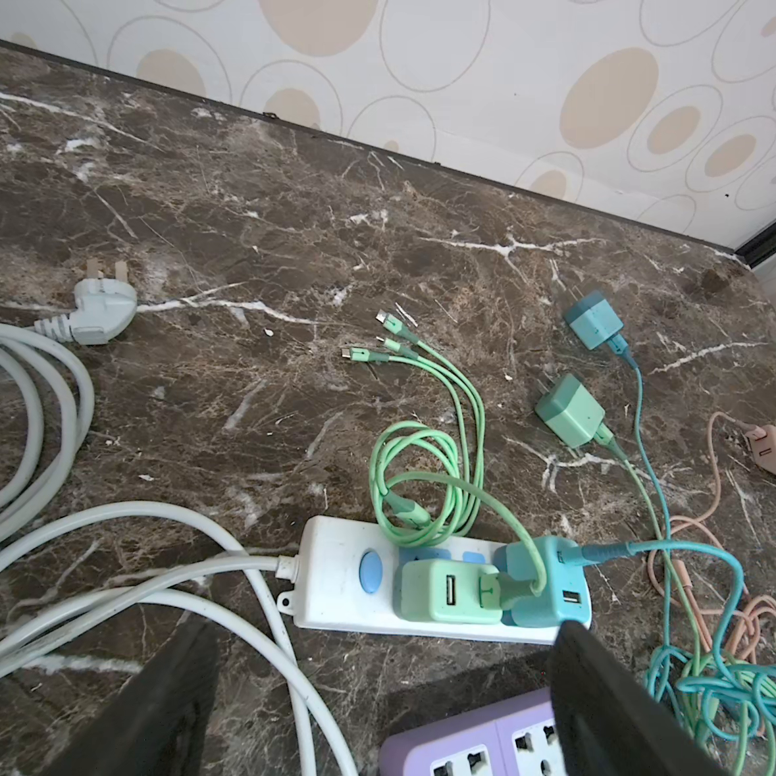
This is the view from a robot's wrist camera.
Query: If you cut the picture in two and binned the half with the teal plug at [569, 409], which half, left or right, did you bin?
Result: Right.
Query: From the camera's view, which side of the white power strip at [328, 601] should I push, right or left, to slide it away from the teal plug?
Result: Right.
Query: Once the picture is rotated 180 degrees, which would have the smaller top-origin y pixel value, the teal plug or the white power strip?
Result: The white power strip.
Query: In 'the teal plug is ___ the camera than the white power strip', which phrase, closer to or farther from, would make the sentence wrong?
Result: Closer to.
